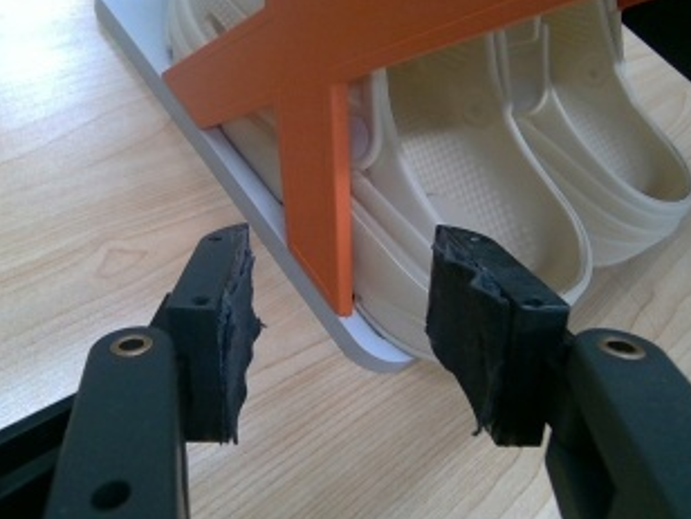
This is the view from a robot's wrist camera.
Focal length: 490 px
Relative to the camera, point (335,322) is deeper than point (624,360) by 0.130 metres.
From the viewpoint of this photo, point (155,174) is 0.210 metres away.
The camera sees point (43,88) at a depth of 0.208 metres.
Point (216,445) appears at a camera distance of 0.163 metres.
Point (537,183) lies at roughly 0.211 metres from the camera.
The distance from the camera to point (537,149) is 0.245 metres.
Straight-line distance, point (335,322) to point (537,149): 0.132 metres.
